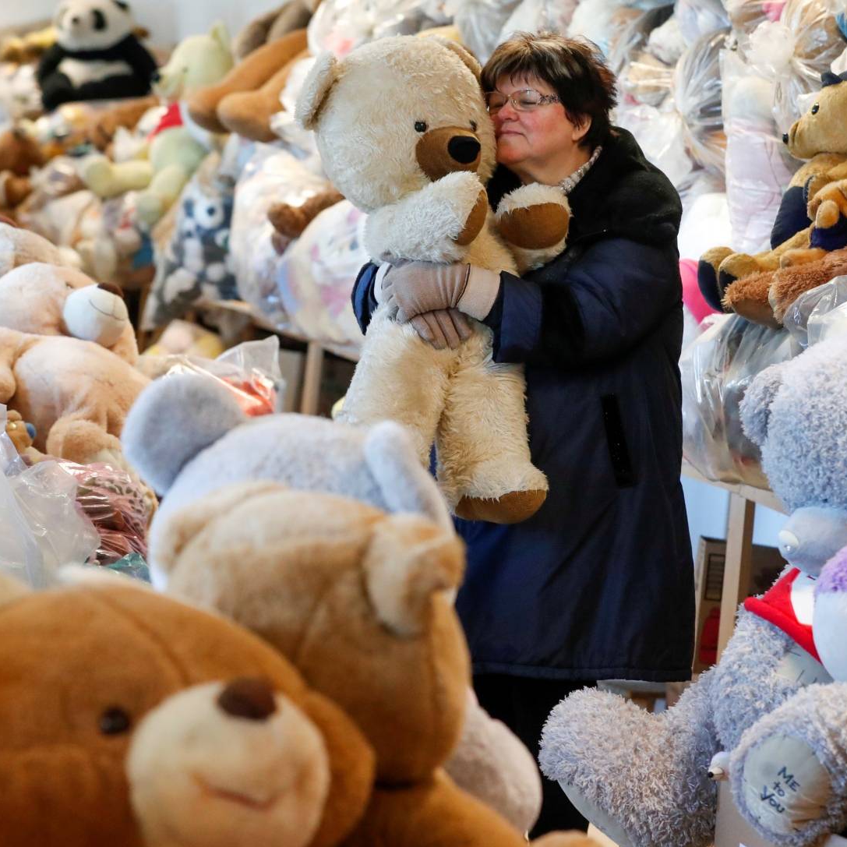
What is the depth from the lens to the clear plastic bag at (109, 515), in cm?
586.9
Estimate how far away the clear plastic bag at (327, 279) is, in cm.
795.8
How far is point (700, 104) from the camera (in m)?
6.484
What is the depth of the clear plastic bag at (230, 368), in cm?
680.1
